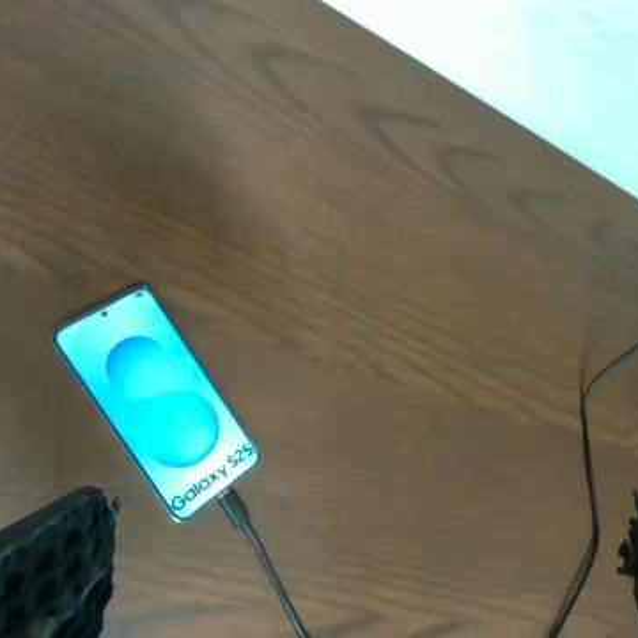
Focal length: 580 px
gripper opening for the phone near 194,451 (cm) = 7
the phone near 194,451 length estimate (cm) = 15
